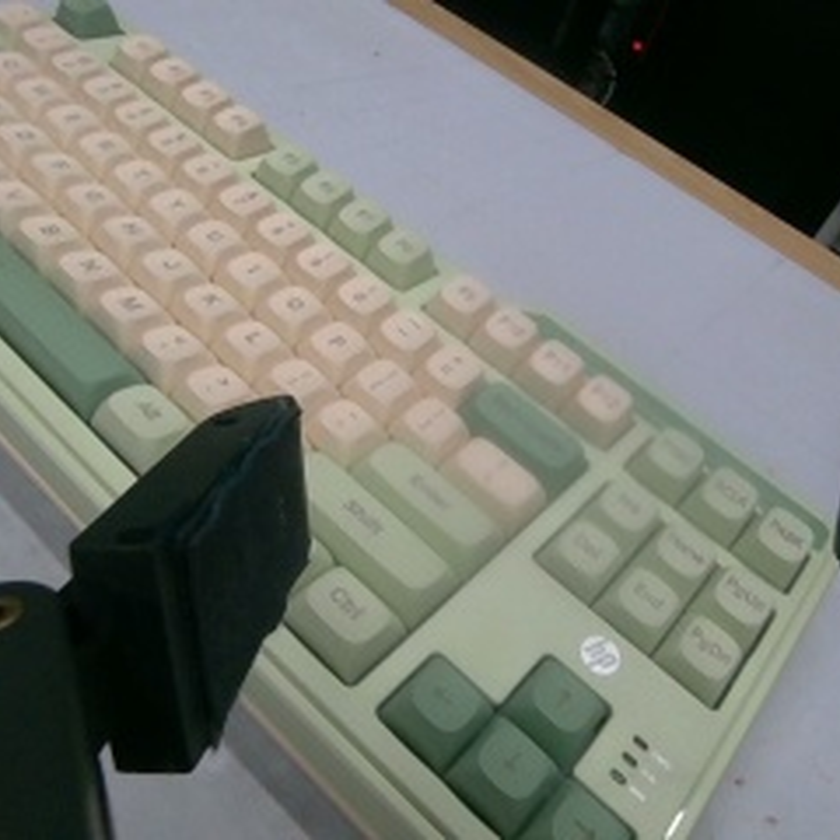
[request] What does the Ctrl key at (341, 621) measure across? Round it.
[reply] roughly 0.02 meters
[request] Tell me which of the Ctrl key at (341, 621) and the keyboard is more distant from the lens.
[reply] the keyboard
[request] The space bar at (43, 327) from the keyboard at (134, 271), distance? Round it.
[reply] roughly 0.03 meters
